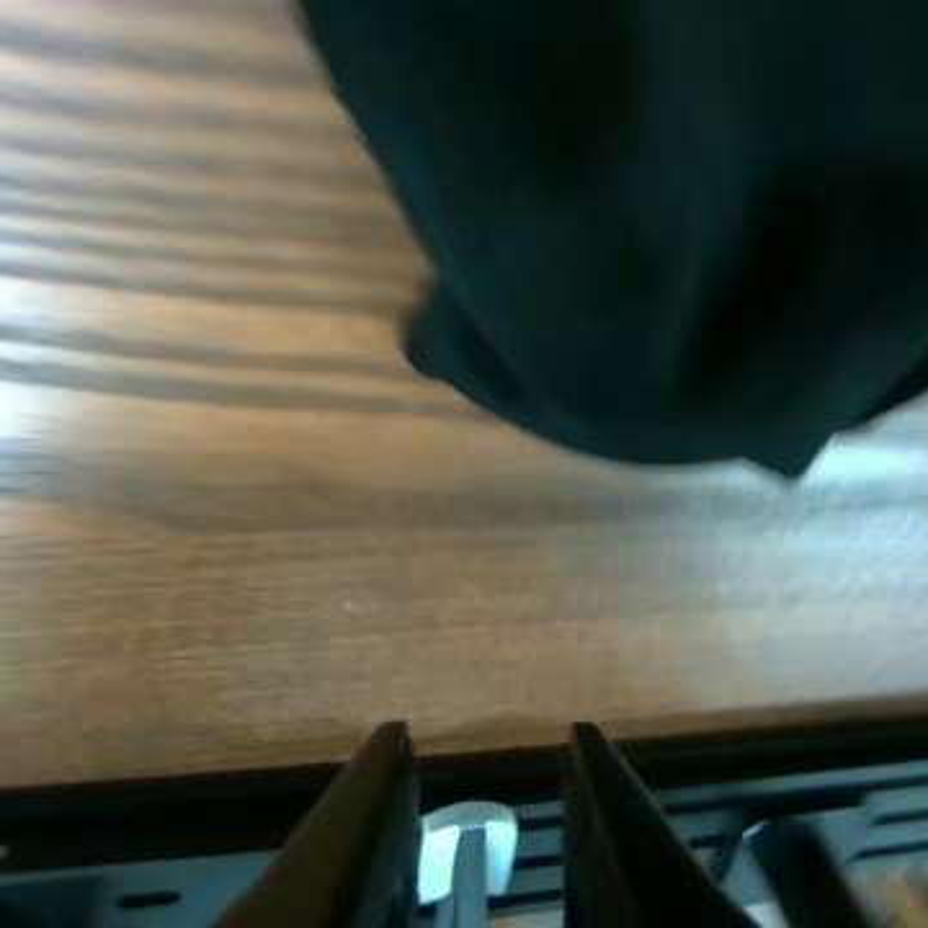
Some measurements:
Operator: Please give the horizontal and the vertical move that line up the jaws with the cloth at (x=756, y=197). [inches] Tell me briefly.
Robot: Go 2.1 inches to the right and 1.8 inches up.
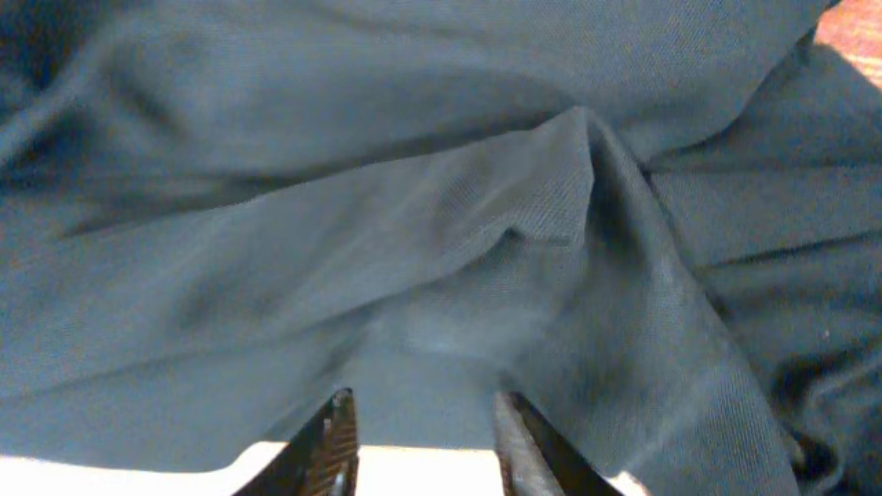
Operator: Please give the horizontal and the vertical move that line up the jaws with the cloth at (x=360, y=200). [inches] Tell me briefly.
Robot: Go 1.0 inches to the left and 0.9 inches up.
